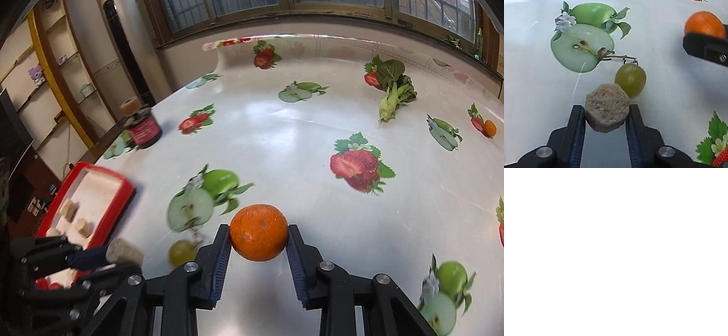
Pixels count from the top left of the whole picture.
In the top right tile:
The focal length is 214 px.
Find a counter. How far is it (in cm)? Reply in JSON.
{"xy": [650, 10], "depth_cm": 24.7}
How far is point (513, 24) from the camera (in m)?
0.211
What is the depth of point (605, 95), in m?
0.112
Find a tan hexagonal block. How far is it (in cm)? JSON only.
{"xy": [607, 112], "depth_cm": 10.7}
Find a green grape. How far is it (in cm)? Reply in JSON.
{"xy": [631, 79], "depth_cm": 16.8}
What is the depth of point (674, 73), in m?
0.200
